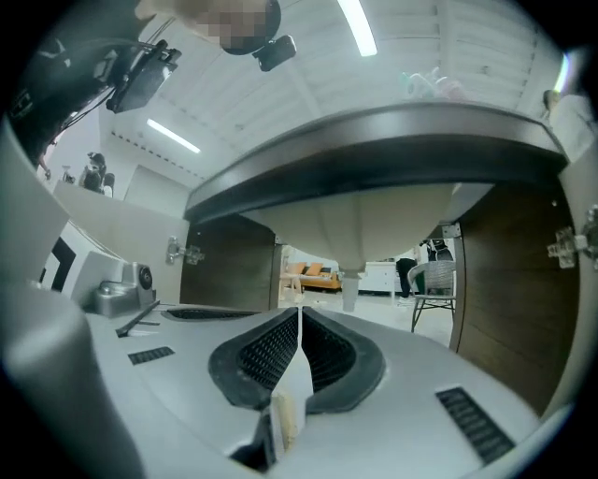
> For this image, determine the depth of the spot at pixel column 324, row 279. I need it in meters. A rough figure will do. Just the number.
3.39
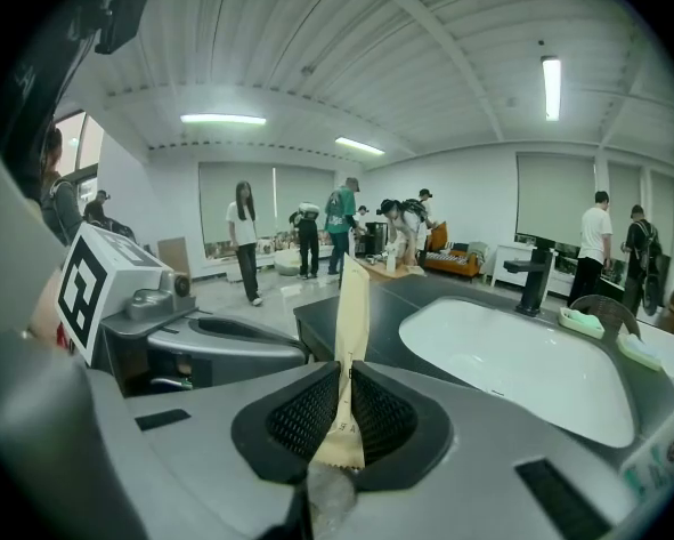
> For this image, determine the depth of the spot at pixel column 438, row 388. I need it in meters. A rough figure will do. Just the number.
0.06
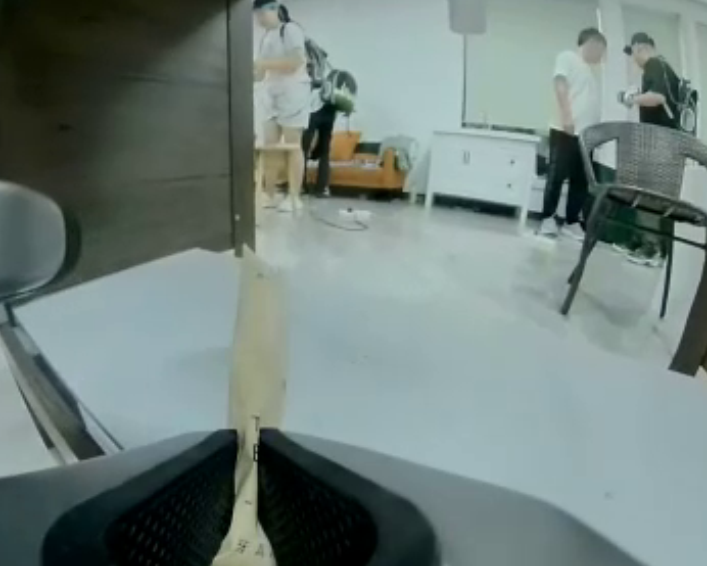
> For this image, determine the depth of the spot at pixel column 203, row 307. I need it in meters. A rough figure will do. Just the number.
0.28
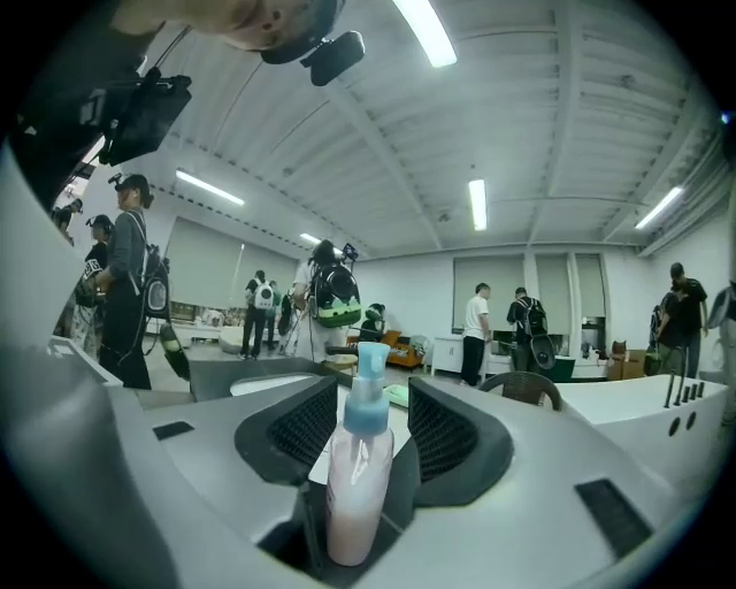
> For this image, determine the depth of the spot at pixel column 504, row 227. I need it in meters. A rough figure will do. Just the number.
2.62
